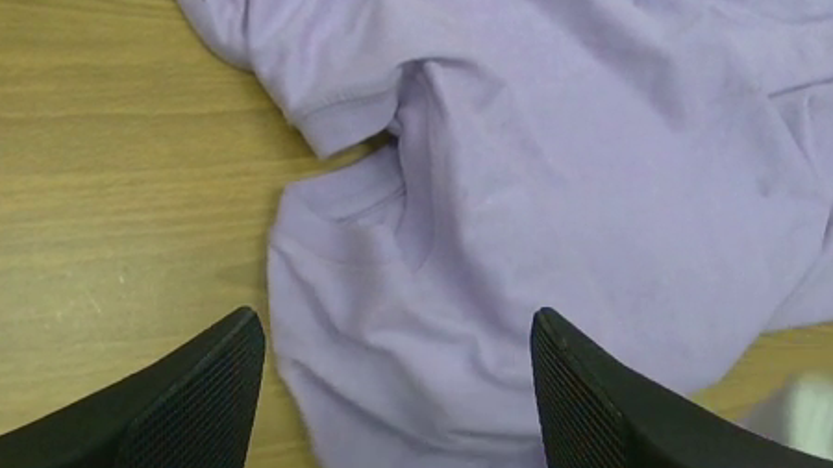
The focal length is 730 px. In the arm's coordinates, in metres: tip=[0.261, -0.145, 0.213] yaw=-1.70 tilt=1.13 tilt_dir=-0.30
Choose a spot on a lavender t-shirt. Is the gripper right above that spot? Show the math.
Lavender t-shirt: pixel (680, 128)
Where the gripper would land: (266, 366)
Gap right in the image ≈ 0.240 m
Gap up in the image ≈ 0.142 m
Image right, in the arm's axes = (cos(yaw), sin(yaw)) = (cos(-1.70), sin(-1.70)) = (-0.129, -0.992)
Image up, in the arm's axes = (-sin(yaw), cos(yaw)) = (0.992, -0.129)
Move = gap right * image right + gap up * image up = 0.240 * (-0.129, -0.992) + 0.142 * (0.992, -0.129) = (0.110, -0.256) m
Goal = tip + move = (0.261, -0.145) + (0.110, -0.256) = (0.371, -0.401) m
Distance to move = sqrt(0.110^2 + (-0.256)^2) = 0.279 m
Lined up (within 0.02 m)? 0.279 >= 0.02, so no
